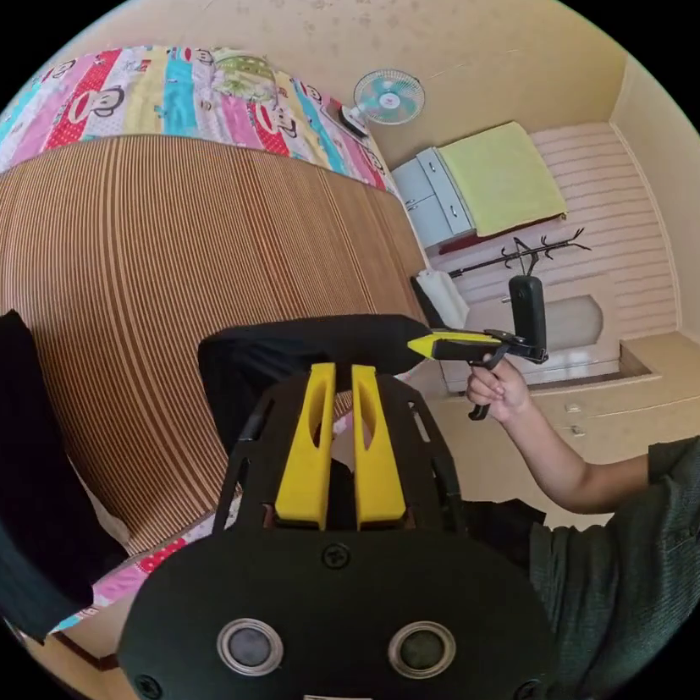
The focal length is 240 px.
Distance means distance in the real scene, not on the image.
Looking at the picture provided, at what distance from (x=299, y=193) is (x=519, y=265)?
6.562 feet

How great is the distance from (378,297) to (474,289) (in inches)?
69.08

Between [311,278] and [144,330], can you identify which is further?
[311,278]

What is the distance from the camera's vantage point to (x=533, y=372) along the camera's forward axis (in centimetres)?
181.6

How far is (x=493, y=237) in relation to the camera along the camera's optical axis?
177.1cm

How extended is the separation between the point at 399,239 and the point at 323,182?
42.4 centimetres

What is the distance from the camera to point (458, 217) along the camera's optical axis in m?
1.654

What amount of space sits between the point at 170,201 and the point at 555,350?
2667 mm

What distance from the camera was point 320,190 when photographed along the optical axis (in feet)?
2.148

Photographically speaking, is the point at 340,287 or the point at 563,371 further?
the point at 563,371

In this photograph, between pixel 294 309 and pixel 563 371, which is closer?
pixel 294 309

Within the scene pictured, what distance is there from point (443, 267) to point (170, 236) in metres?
2.265

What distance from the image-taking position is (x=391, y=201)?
1.027m

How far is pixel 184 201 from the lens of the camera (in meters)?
0.350

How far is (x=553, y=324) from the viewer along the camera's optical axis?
1.700 metres

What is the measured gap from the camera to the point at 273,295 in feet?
1.563

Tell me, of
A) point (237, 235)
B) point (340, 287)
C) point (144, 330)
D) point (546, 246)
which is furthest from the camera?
point (546, 246)

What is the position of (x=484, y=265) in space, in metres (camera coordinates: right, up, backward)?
(1.214, 0.785, -1.902)

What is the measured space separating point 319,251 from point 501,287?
200.1cm

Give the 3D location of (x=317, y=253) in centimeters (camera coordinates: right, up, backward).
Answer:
(-8.3, 25.1, -59.2)

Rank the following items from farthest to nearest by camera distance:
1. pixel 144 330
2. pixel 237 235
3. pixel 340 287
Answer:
pixel 340 287
pixel 237 235
pixel 144 330

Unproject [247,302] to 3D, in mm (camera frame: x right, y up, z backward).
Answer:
(-196, 93, -430)

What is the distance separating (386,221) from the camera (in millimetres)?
926
